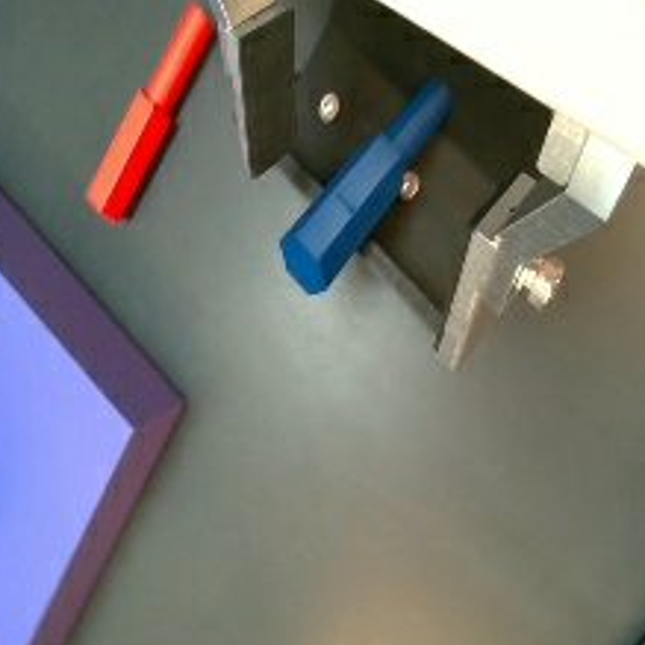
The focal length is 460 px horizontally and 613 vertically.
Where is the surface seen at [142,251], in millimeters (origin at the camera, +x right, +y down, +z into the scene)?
(-108, -32, 277)

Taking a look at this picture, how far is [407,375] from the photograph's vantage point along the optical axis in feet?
0.802

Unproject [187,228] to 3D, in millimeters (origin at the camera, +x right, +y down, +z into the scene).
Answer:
(-79, -41, 269)

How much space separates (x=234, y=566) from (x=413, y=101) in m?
0.217

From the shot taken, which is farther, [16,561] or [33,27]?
[33,27]

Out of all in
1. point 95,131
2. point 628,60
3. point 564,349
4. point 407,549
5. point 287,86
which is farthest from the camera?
point 95,131

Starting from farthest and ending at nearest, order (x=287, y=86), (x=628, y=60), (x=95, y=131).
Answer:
(x=95, y=131) > (x=287, y=86) > (x=628, y=60)

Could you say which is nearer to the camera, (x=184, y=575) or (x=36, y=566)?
(x=36, y=566)

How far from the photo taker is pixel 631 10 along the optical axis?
0.059 metres

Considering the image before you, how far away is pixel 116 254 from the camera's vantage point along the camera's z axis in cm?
28.1

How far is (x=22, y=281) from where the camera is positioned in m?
0.244

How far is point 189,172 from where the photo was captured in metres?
0.267

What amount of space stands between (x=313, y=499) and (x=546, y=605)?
12.8 cm

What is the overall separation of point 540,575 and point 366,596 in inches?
3.61

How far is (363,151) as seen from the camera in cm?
18.9

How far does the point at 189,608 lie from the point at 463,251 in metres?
0.252

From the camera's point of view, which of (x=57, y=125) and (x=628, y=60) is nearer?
(x=628, y=60)

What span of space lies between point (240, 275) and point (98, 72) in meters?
0.129

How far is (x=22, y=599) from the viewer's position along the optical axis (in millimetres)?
245

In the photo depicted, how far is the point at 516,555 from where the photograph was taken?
0.236 meters

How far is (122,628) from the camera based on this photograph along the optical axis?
0.967 ft

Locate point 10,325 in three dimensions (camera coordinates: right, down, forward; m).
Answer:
(-0.161, 0.001, 0.236)

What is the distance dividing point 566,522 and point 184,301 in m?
0.226
